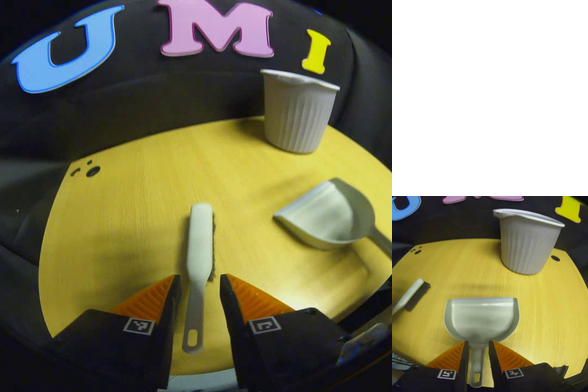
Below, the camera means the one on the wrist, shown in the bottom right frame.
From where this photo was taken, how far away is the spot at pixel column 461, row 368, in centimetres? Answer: Approx. 7.5 cm.
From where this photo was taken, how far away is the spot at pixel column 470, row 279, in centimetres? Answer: Approx. 37.2 cm.
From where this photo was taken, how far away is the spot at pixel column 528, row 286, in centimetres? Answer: Approx. 34.1 cm.
